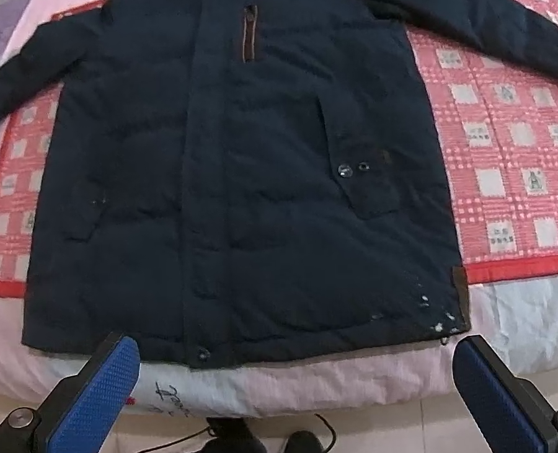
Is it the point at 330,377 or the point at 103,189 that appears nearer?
the point at 330,377

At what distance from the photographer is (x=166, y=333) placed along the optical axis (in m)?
0.44

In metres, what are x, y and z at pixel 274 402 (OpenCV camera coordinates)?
(-0.008, 0.217, 0.437)

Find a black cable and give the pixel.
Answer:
[151,450]

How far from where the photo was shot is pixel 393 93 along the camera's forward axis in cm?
51.8

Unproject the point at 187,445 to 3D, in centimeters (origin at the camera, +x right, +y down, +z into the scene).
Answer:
(-24.8, 57.4, 86.8)

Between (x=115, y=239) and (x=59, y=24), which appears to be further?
(x=59, y=24)

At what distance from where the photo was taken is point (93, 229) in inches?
19.60

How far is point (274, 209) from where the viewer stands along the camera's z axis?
1.553ft

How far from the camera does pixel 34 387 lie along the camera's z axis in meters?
0.47

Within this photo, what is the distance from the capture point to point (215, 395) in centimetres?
43.8

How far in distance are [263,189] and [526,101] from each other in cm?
46.8

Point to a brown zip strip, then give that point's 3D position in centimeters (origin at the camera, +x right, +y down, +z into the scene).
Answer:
[250,35], at (-4.9, -31.0, 56.4)

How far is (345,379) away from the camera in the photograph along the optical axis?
0.43 meters

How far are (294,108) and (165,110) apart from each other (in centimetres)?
19.2

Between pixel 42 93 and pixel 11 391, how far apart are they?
56.9cm

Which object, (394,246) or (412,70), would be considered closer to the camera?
(394,246)

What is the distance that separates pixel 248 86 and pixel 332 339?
0.37m

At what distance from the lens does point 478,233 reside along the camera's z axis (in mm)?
471
